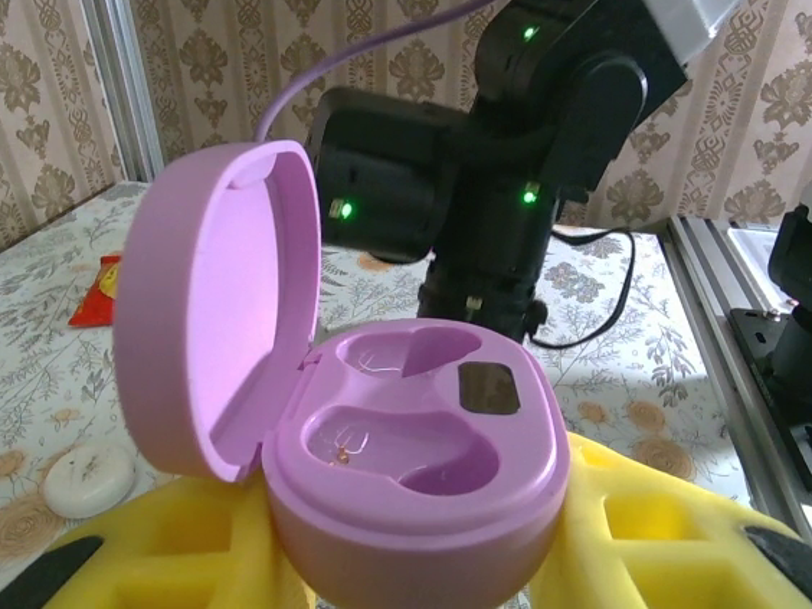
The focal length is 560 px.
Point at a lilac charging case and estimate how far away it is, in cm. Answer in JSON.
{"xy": [408, 442], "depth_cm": 7.9}
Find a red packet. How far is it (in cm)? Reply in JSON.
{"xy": [94, 313], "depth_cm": 49.5}
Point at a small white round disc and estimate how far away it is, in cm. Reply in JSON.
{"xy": [91, 480], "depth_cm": 33.1}
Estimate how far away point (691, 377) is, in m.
0.446
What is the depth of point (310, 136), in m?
0.256
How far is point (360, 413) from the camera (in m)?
0.082
